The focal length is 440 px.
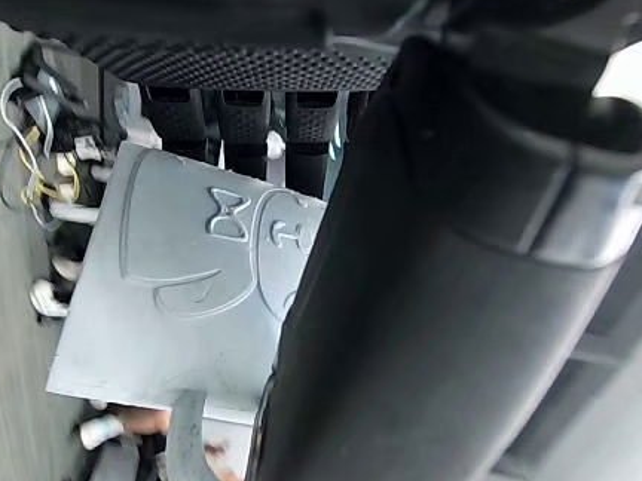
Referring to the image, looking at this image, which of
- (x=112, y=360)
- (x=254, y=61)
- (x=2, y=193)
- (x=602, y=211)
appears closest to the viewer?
(x=602, y=211)

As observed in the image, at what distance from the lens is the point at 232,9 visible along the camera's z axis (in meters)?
0.045

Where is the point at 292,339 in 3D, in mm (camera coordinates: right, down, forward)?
(-4, 13, 61)

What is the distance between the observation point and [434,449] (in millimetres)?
55

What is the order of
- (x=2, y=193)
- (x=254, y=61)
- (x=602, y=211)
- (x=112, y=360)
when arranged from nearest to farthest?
(x=602, y=211) < (x=254, y=61) < (x=112, y=360) < (x=2, y=193)

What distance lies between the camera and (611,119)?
0.044 m

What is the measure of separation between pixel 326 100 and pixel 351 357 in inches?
3.26

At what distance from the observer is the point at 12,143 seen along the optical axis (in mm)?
1308

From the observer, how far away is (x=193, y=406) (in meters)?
0.099

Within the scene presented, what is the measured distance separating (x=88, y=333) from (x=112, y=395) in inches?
0.59

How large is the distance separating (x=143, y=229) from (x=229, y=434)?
52 millimetres

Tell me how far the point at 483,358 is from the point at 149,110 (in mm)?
109

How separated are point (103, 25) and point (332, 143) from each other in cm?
9.9

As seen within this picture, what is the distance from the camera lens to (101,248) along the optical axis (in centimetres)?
10.0

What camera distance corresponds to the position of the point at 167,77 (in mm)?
84

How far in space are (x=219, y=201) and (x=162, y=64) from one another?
38 millimetres

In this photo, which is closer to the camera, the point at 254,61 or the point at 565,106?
the point at 565,106

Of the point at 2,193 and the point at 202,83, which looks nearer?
the point at 202,83

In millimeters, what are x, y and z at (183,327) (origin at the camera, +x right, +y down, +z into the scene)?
(-32, 20, 103)

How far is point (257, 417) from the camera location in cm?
7.8

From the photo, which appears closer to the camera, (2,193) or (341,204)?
(341,204)

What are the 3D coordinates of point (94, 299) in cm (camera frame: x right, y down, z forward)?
(-5.2, 1.3, 9.8)

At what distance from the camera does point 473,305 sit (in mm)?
46
